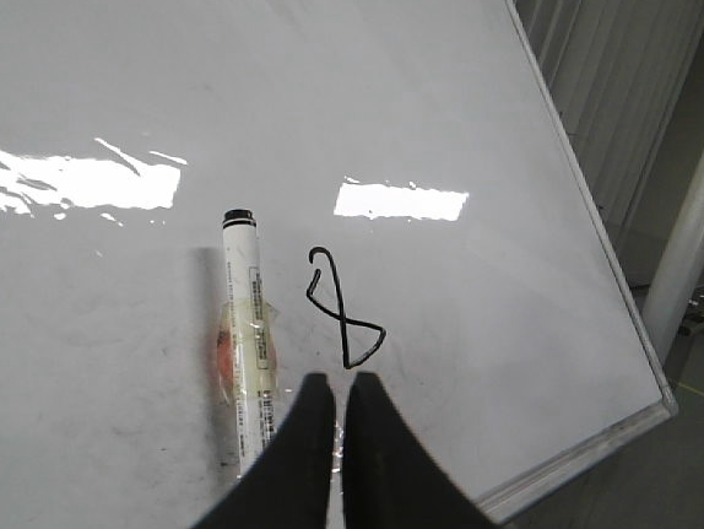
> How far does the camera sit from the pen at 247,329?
Depth: 25.9 cm.
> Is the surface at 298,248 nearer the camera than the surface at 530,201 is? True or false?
true
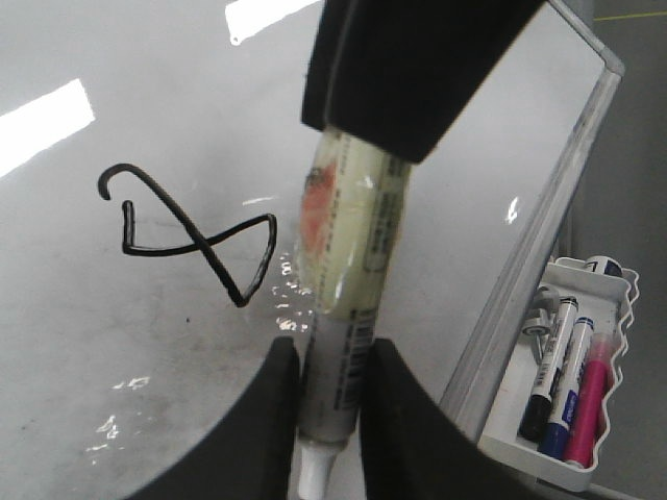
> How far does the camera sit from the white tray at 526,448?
Depth: 37.4 cm.
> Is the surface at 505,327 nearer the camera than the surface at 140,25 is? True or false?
false
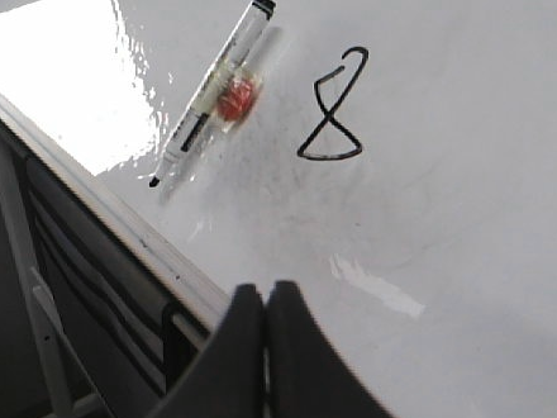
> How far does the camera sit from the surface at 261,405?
Depth: 8.5 cm.
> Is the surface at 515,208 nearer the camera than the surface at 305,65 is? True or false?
true
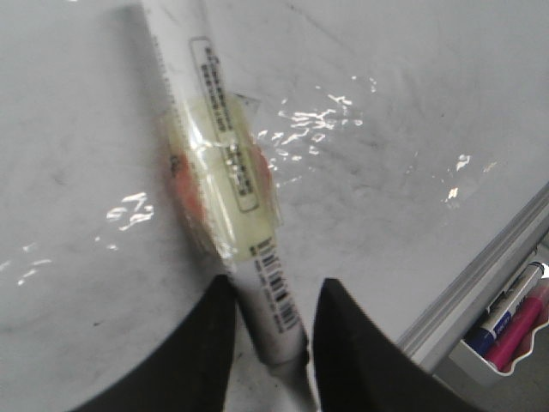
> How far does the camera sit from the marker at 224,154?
Depth: 10.6 cm.
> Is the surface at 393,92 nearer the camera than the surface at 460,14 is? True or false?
true
